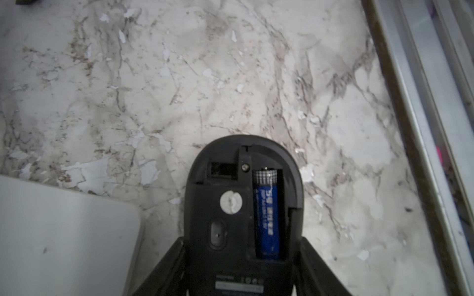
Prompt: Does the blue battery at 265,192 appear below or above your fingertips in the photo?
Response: above

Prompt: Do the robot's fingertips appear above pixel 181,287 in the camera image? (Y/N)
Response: Y

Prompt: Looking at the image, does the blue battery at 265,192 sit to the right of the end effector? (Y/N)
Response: Y

